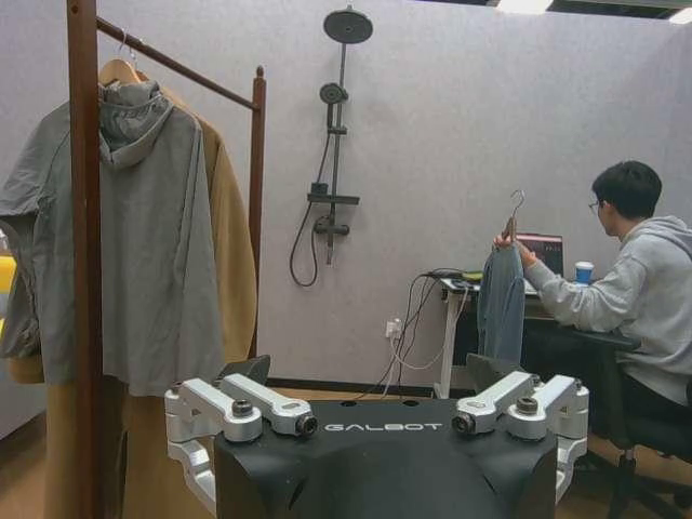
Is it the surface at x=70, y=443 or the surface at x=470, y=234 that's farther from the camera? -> The surface at x=470, y=234
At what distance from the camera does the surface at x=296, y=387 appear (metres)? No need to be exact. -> 2.4 meters
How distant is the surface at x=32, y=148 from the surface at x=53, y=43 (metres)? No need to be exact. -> 1.8 meters
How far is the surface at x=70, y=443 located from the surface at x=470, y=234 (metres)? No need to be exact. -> 2.0 meters
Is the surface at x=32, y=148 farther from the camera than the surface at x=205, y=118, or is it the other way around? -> The surface at x=205, y=118
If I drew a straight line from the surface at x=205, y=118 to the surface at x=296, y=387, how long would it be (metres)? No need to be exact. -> 1.6 meters
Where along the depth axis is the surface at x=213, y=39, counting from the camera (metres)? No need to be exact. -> 2.2 meters
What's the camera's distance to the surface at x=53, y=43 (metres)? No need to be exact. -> 2.2 meters
